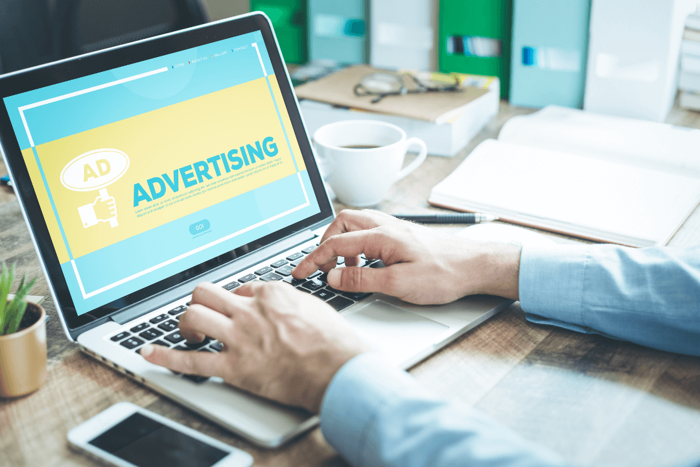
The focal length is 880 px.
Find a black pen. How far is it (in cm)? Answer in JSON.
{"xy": [449, 218], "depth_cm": 91.0}
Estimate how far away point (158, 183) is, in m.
0.777
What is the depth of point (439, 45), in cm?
123.4
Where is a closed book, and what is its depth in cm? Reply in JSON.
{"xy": [417, 126], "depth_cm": 106.5}
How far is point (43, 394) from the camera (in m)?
0.696
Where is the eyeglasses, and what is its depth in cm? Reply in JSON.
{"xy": [400, 87], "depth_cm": 112.5}
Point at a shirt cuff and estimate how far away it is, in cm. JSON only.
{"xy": [553, 284], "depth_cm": 75.5}
